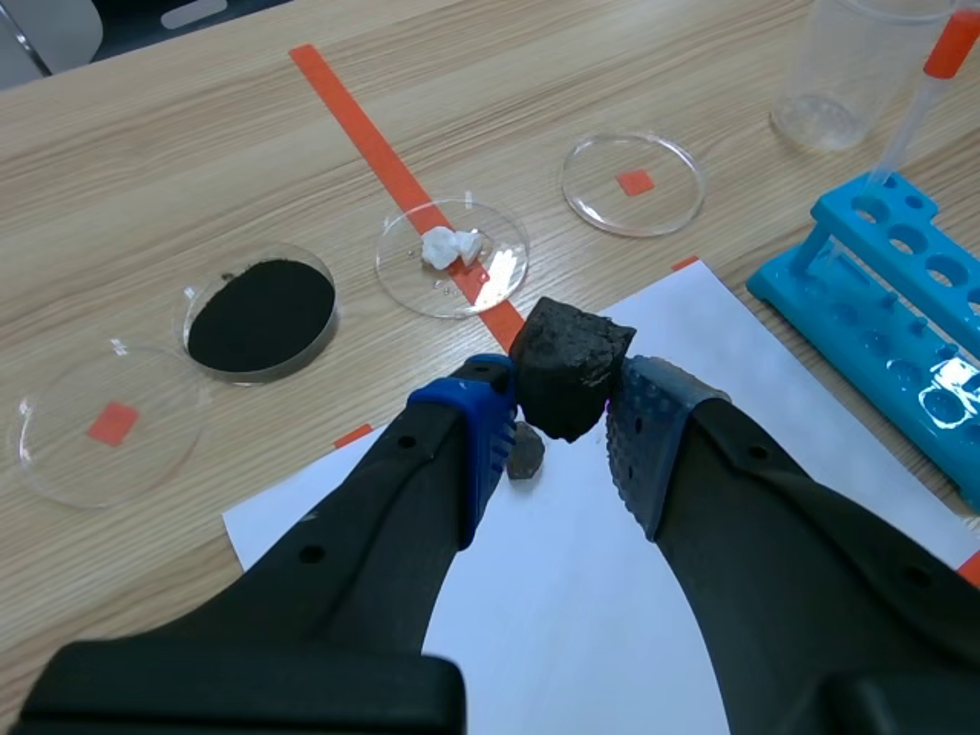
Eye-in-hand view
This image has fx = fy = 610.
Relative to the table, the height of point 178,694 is 22 cm.
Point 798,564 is 19 cm above the table.
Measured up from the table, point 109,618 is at 0 cm.
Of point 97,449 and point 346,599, point 346,599 is higher.
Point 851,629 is 20 cm above the table.
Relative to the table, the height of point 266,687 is 22 cm.
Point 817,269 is 2 cm above the table.
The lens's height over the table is 28 cm.
